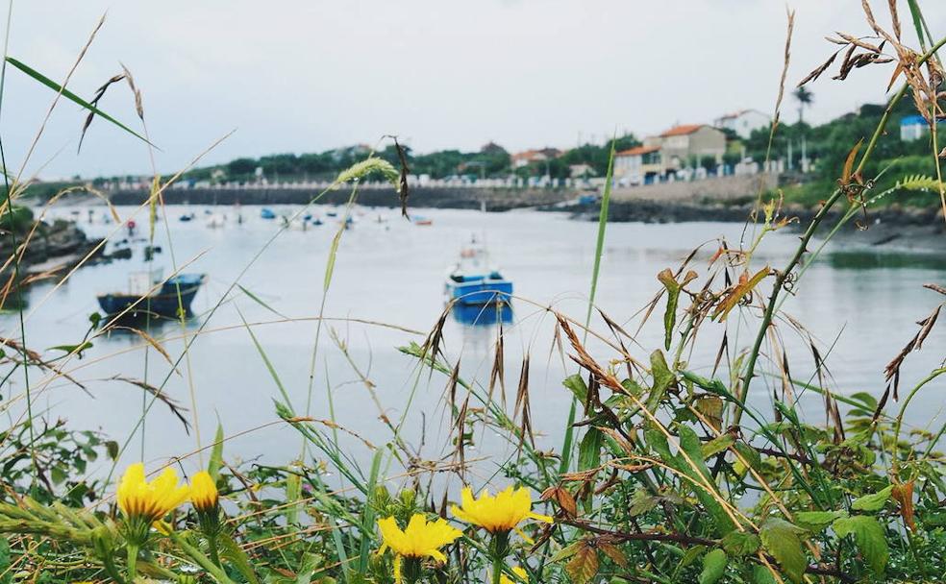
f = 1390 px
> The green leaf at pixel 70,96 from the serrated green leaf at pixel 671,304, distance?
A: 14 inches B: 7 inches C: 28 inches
A
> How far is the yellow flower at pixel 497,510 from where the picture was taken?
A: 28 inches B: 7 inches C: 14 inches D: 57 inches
A
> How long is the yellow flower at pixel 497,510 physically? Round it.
2 inches
